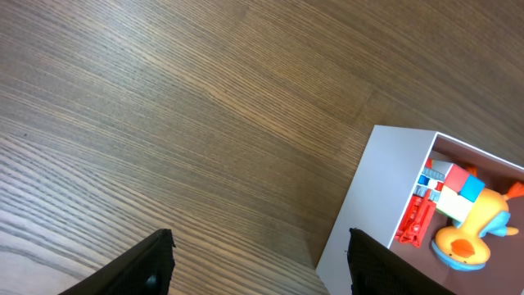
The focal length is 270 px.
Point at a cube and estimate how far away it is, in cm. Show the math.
Pixel: (473, 185)
Edges: (466, 197), (477, 179)
Size in the image = √((477 − 466)² + (197 − 179)²) = 21 px
Actual size ≈ 2.3 cm
Depth = focal length × actual size / size in the image = 270 × 2.3 / 21 = 29.6 cm
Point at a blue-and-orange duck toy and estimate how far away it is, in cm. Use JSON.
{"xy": [459, 246], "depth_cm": 30.8}
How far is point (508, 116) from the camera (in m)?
0.339
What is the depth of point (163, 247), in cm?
8.6
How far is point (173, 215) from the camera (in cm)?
28.4
